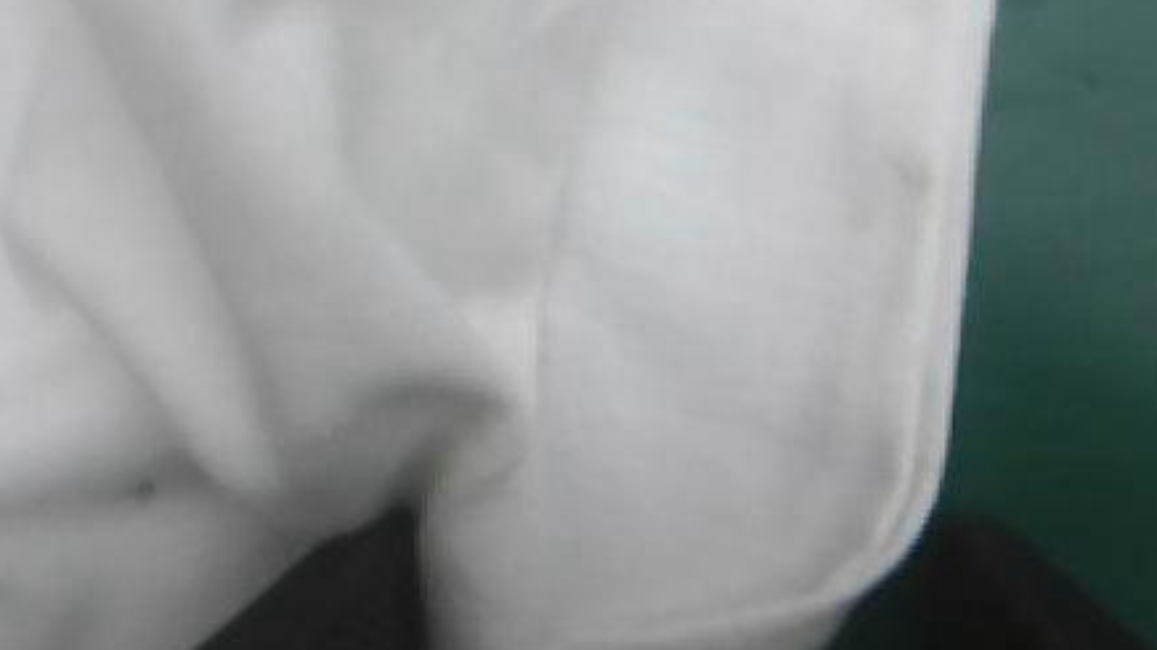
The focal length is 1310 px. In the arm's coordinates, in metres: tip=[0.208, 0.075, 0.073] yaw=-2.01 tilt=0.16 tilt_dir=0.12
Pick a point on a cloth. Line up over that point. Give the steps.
Cloth: pixel (521, 179)
Going straight down, the gripper lands at: (677, 606)
Offset right in the picture ≈ -0.013 m
Offset up in the picture ≈ 0.041 m
Picture right, in the arm's axes = (cos(yaw), sin(yaw)) = (cos(-2.01), sin(-2.01)) = (-0.425, -0.905)
Picture up, in the arm's axes = (-sin(yaw), cos(yaw)) = (0.905, -0.425)
Move = offset right × picture right + offset up × picture up = -0.013 × (-0.425, -0.905) + 0.041 × (0.905, -0.425) = (0.043, -0.006) m
Goal = tip + move = (0.208, 0.075) + (0.043, -0.006) = (0.251, 0.069) m
Distance to move = √(0.043² + (-0.006)²) = 0.043 m
Lined up to begin with (within 0.02 m)? 0.043 ≥ 0.02, so no
